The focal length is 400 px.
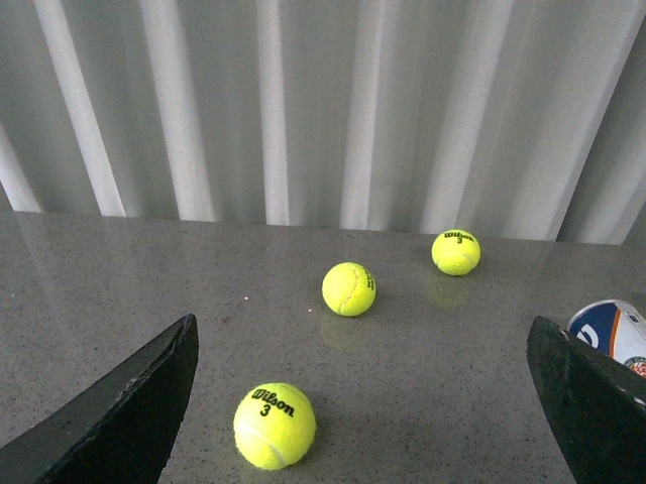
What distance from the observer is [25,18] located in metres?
0.565

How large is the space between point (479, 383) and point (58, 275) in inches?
22.29

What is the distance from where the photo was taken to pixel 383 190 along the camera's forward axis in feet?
2.237

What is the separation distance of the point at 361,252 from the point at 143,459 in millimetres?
592

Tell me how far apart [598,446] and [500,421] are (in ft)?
1.177

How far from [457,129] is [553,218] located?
0.240 meters

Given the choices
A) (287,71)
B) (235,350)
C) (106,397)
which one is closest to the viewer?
(106,397)

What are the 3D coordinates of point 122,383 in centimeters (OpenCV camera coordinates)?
(-3.7, 2.5, 7.3)

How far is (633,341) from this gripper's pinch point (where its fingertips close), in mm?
326

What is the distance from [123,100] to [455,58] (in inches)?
20.01

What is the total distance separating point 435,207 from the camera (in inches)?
27.39

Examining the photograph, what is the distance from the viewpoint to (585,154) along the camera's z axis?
623 mm

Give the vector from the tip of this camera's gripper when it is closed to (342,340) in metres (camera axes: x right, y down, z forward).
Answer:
(0.015, 0.088, 0.376)

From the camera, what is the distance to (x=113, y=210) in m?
0.718

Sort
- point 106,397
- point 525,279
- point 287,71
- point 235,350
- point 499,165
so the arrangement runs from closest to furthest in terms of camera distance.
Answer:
point 106,397, point 235,350, point 287,71, point 525,279, point 499,165

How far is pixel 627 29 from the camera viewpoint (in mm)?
520

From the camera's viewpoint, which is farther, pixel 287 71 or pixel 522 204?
pixel 522 204

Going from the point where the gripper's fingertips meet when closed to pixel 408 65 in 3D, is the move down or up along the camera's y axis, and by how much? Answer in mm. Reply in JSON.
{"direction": "up", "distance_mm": 284}

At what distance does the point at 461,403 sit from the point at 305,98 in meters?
0.463

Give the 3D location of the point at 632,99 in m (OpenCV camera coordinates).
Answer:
(0.457, -0.219, 0.589)

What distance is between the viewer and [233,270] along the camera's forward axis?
1.945ft

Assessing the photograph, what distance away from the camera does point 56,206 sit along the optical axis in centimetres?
74.3

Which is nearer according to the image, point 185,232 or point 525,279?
point 525,279

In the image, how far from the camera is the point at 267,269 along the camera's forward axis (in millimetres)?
600

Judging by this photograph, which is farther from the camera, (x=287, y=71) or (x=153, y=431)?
(x=287, y=71)

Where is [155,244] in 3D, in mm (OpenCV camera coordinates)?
(-268, -6, 646)

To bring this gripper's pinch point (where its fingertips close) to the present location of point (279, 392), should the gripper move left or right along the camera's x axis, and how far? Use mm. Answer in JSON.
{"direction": "left", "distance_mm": 45}
